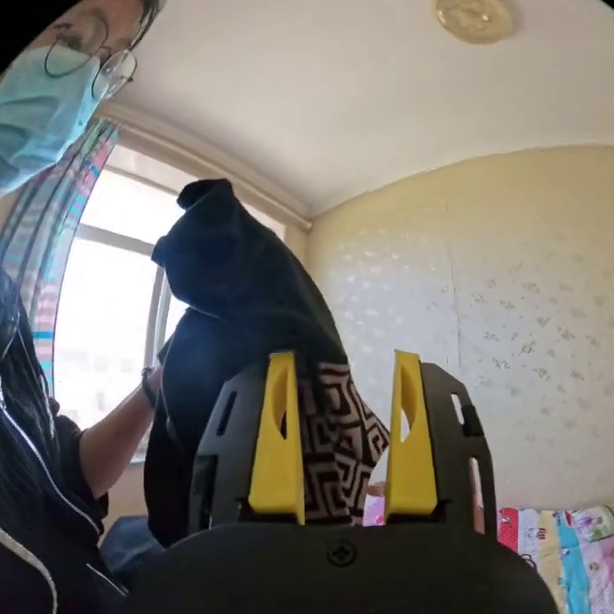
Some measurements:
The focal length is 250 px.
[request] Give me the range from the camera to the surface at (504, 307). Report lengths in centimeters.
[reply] 107.5 cm.
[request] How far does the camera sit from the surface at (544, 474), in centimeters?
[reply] 65.5 cm.
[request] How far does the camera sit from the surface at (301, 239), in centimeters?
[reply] 234.5 cm.
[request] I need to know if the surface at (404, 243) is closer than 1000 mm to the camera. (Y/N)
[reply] N.
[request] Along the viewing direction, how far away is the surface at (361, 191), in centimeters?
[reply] 210.3 cm.
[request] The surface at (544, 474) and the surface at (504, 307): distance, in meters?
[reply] 0.913 m.
